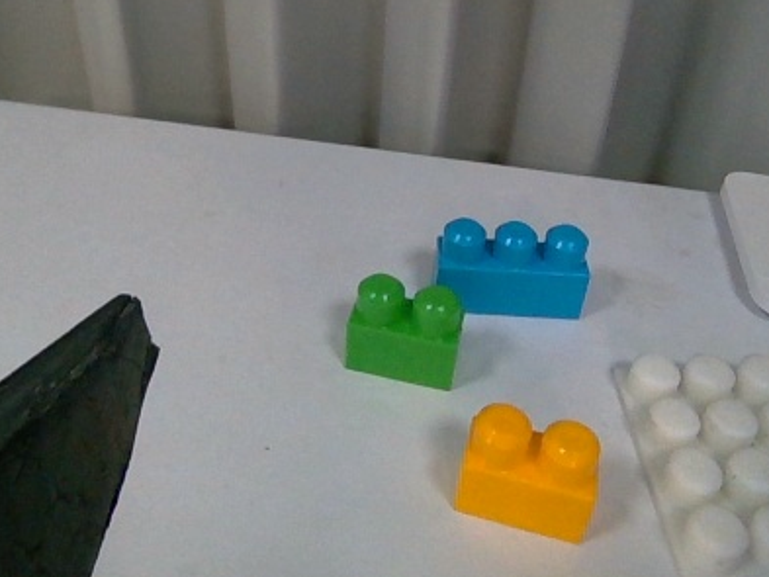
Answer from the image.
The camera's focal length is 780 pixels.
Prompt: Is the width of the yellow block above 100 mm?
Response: no

